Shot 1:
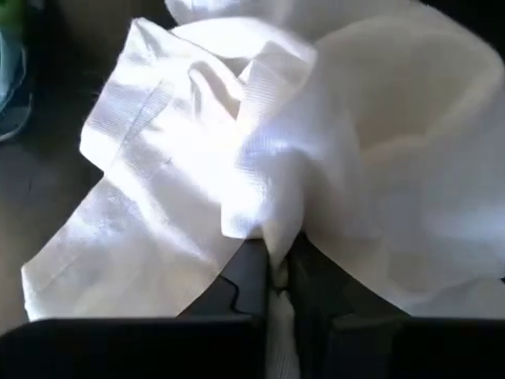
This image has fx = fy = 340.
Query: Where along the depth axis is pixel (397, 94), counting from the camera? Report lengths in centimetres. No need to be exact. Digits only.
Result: 11
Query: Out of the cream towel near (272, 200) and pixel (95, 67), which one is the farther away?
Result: pixel (95, 67)
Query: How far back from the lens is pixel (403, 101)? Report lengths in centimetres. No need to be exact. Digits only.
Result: 11
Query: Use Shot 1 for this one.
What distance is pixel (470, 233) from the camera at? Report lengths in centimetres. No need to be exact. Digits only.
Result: 12
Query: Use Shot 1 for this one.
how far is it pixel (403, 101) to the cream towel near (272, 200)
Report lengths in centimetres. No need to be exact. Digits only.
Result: 6
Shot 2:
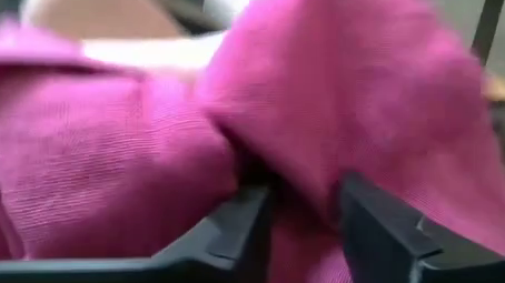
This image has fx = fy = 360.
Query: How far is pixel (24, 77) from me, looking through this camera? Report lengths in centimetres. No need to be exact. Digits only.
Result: 10
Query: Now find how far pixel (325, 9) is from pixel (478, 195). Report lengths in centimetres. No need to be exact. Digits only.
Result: 8
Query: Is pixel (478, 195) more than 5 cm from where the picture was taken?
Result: Yes.
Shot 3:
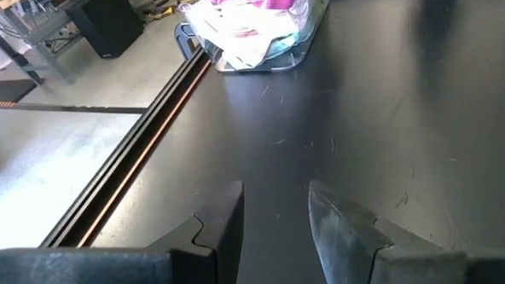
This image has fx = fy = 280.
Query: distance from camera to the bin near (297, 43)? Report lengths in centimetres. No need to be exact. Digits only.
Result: 39
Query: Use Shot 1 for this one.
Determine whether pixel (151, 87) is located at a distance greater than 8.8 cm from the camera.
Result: Yes.
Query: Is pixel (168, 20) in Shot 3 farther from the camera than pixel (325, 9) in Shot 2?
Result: Yes.
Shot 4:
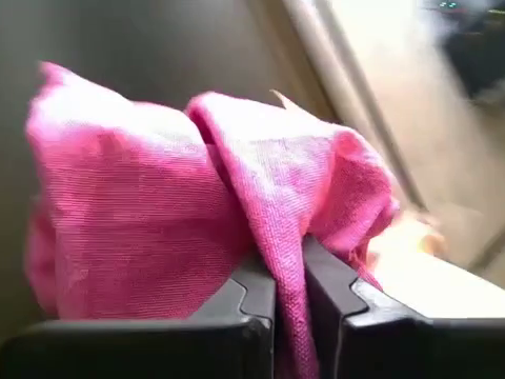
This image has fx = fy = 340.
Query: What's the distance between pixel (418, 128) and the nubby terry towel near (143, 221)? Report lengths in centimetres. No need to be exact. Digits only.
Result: 215
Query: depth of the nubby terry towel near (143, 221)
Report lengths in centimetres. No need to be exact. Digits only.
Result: 10
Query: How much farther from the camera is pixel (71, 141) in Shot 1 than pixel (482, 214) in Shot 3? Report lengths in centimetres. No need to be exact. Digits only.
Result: 11
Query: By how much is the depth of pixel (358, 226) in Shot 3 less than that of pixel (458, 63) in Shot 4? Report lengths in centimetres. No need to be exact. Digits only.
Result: 228
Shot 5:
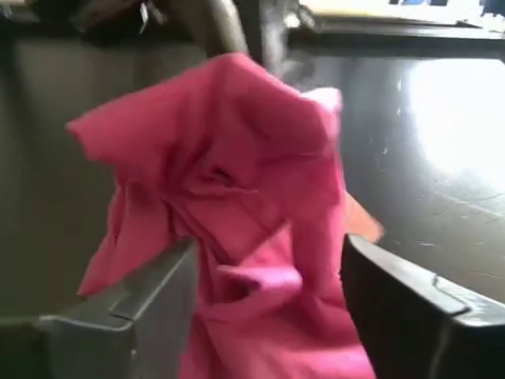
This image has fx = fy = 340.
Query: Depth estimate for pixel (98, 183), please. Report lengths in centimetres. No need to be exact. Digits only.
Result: 25
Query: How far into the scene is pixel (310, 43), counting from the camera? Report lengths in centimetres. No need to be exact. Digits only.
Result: 47
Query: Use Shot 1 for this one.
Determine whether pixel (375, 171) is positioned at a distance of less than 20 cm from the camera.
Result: Yes.
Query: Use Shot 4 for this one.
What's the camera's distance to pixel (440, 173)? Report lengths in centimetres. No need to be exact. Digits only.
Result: 199
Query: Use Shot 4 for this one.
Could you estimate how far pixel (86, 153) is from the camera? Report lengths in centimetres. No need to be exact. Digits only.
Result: 10
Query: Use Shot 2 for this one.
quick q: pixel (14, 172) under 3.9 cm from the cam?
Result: No.
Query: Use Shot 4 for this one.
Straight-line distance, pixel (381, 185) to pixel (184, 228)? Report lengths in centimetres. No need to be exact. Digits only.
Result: 7
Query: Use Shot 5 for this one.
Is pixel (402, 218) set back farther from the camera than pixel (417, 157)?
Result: No.
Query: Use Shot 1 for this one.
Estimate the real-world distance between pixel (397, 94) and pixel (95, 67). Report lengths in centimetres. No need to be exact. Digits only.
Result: 31
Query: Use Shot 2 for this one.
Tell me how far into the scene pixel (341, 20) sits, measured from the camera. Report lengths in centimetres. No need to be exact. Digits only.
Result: 11
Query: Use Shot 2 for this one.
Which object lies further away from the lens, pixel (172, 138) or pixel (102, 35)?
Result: pixel (102, 35)
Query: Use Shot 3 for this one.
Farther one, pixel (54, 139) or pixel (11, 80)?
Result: pixel (11, 80)
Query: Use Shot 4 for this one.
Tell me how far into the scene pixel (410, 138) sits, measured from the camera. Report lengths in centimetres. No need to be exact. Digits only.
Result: 191
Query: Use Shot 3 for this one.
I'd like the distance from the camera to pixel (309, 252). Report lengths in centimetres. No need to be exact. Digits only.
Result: 22
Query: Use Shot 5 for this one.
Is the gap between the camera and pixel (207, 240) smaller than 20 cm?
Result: Yes.
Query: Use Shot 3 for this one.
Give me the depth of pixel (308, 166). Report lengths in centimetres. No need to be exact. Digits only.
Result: 28
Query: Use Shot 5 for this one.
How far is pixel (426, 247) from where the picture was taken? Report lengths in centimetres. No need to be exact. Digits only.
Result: 23
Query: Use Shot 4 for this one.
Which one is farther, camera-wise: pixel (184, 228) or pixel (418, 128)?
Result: pixel (418, 128)
